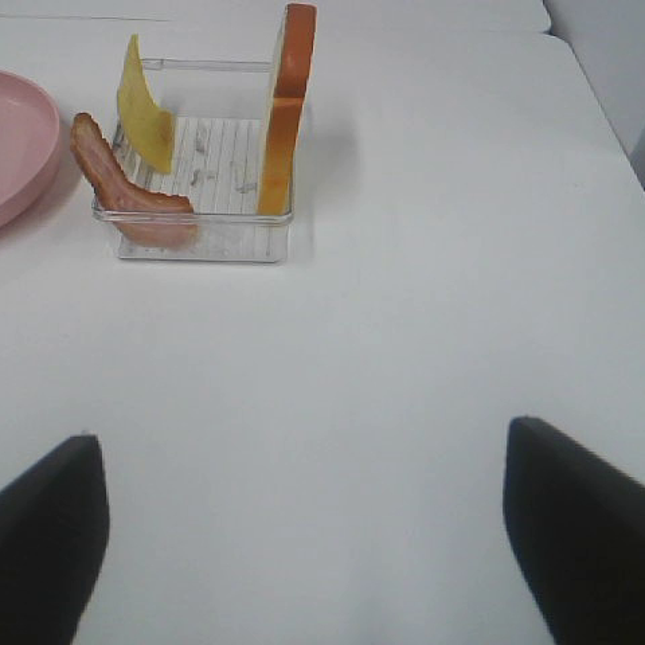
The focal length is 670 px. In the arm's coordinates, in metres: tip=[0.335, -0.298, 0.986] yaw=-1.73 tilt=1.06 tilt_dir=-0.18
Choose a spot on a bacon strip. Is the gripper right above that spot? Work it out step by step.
Bacon strip: at (117, 194)
Spot straight below the gripper: below the picture
Gap right in the picture ≈ -0.105 m
Gap up in the picture ≈ 0.290 m
Picture right, in the arm's axes = (cos(yaw), sin(yaw)) = (cos(-1.73), sin(-1.73)) = (-0.159, -0.987)
Picture up, in the arm's axes = (-sin(yaw), cos(yaw)) = (0.987, -0.159)
Move = gap right × picture right + gap up × picture up = -0.105 × (-0.159, -0.987) + 0.290 × (0.987, -0.159) = (0.303, 0.058) m
Target = tip + move = (0.335, -0.298) + (0.303, 0.058) = (0.638, -0.240) m
Distance to move = √(0.303² + 0.058²) = 0.309 m
Lined up (within 0.02 m)? 0.309 ≥ 0.02, so no
